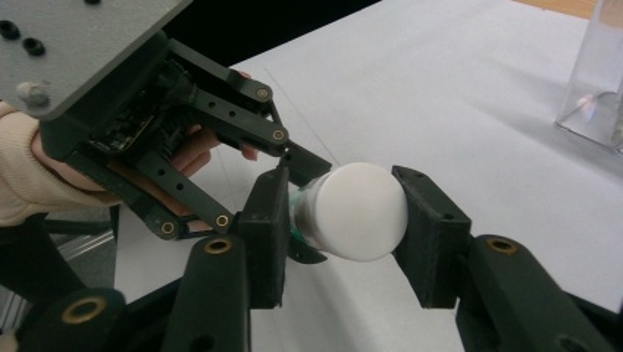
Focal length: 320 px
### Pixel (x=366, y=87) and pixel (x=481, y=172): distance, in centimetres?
Close to 16 centimetres.

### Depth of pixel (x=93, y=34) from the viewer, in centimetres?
It's roughly 10 centimetres from the lens.

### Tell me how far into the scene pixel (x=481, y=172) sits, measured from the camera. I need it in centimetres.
Roughly 23 centimetres.

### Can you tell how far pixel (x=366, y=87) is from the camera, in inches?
13 inches from the camera.

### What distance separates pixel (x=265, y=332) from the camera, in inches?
Looks like 7 inches.

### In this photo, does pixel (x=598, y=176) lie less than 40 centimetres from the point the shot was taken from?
yes

